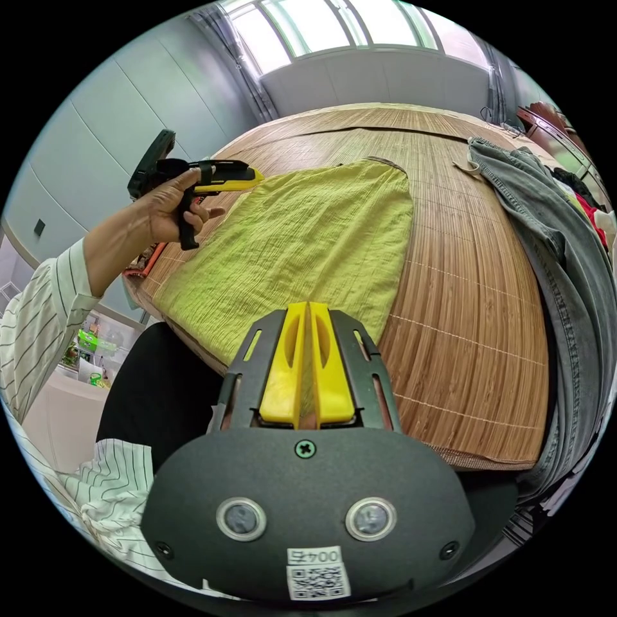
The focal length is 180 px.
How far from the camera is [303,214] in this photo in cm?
21.9

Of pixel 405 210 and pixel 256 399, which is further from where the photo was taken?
pixel 405 210

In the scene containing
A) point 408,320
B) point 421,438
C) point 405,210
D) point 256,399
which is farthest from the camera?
point 405,210

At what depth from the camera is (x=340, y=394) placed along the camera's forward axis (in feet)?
0.217

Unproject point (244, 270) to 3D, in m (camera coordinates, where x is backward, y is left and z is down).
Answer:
(-0.203, 0.079, -0.052)

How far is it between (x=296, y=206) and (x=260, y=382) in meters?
0.242

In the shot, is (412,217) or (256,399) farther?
(412,217)

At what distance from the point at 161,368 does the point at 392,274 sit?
0.401 metres

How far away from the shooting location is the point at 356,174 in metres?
0.227

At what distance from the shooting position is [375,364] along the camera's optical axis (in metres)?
0.077

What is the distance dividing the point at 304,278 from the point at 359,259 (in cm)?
6.2

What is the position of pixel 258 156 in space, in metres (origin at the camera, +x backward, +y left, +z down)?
(-0.505, 0.195, -0.591)

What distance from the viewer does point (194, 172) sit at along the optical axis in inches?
6.61

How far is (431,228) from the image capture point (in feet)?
0.624

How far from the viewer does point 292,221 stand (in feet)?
0.717

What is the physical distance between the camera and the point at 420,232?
0.191 metres

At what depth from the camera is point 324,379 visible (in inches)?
2.83

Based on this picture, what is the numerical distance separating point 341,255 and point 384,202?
105 mm

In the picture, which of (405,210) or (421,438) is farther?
(405,210)

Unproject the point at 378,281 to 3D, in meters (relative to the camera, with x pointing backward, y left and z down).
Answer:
(-0.165, -0.066, -0.031)

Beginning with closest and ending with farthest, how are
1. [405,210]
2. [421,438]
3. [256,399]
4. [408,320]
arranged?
[256,399], [421,438], [408,320], [405,210]

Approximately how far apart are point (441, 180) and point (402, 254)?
24.4cm

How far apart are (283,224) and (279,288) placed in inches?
3.83
